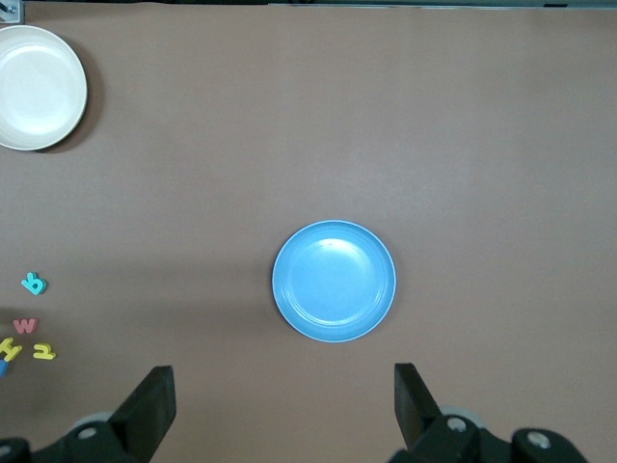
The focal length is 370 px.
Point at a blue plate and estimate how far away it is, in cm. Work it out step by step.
Pixel: (333, 281)
Edge pixels: (272, 281), (396, 281)
Apparent size = 396 − 272 = 124 px
Real size ≈ 19.9 cm
Distance from the camera = focal length × real size ÷ apparent size = 370 × 19.9 ÷ 124 = 59.4 cm
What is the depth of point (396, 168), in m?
0.613
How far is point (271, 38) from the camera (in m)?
0.608
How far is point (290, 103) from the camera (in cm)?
61.2
